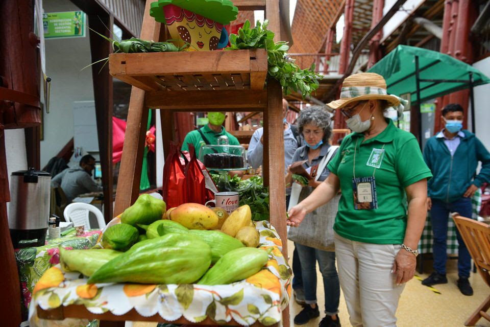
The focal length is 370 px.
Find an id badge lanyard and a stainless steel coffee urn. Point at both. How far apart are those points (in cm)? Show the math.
Id badge lanyard: pixel (364, 188), depth ≈ 189.1 cm
Stainless steel coffee urn: pixel (29, 206), depth ≈ 181.7 cm
Gap across the image ≈ 167.9 cm
Depth gap = 189.1 - 181.7 = 7.4 cm
Straight-line distance = √(gap across the image² + depth gap²) = √(167.9² + 7.4²) = 168.1 cm
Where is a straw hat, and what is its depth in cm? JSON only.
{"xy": [364, 90], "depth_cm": 193.7}
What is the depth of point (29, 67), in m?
1.620
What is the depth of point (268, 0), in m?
1.492
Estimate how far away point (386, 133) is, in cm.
188.7
